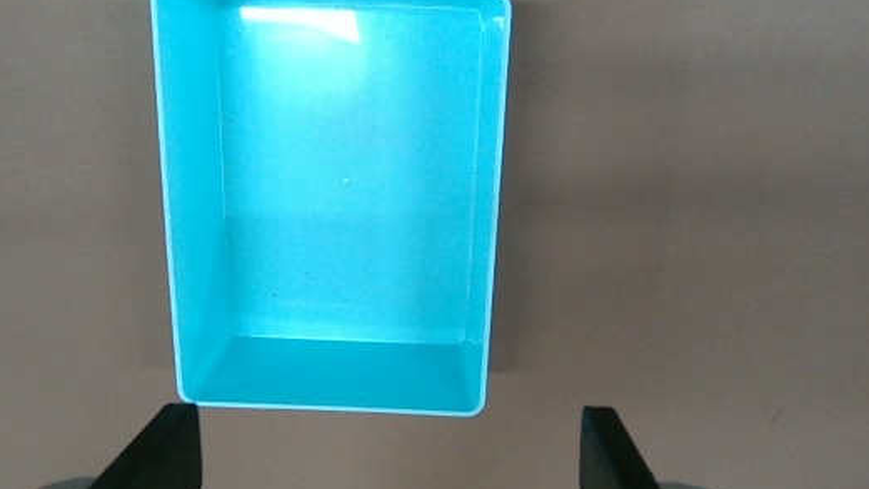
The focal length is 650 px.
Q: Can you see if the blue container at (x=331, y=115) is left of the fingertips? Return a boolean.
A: true
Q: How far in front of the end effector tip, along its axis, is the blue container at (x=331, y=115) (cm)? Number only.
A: 39.8
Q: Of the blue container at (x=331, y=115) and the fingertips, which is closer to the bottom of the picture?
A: the fingertips
